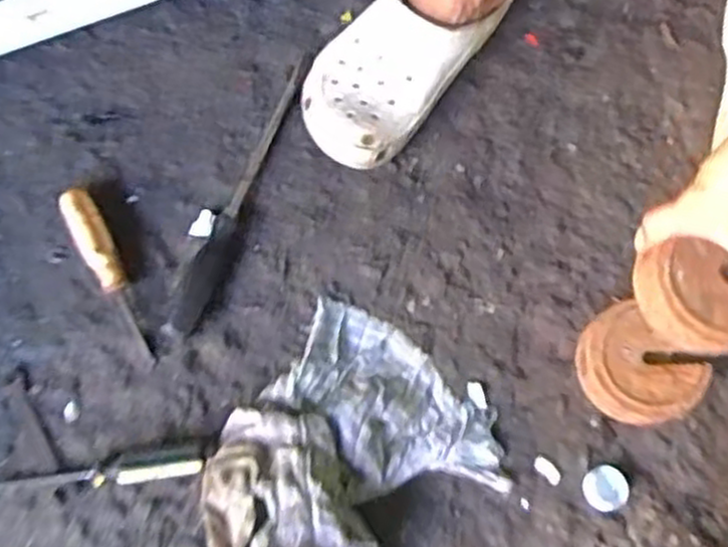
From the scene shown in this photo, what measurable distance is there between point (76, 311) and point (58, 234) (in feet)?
0.24

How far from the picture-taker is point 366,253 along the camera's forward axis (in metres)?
0.70

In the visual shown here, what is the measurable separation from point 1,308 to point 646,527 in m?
0.57

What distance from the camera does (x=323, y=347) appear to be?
0.67 metres

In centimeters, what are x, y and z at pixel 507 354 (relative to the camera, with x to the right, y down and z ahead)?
(12.3, 6.9, 67.5)

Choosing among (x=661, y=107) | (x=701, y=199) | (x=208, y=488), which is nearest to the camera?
(x=701, y=199)

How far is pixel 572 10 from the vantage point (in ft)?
2.57

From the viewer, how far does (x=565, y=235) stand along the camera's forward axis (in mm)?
709

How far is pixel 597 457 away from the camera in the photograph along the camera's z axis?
0.66 m

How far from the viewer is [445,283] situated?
0.69m

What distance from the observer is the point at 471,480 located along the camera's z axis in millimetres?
646

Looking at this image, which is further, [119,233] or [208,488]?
[119,233]

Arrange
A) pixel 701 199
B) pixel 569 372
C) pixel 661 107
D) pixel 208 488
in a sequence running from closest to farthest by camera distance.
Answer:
pixel 701 199 → pixel 208 488 → pixel 569 372 → pixel 661 107

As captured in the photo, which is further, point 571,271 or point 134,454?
point 571,271

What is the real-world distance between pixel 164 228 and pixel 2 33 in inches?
8.14

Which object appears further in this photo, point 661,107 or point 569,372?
point 661,107

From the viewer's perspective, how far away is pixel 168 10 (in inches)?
29.41

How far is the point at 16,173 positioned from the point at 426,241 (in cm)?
37.4

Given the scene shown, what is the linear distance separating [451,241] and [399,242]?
1.84 inches

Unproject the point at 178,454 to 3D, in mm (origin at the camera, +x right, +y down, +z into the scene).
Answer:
(-148, 144, 626)

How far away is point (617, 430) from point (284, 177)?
0.36 m

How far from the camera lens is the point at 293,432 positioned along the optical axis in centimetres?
61.9

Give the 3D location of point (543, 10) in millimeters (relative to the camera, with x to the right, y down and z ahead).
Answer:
(178, -259, 777)
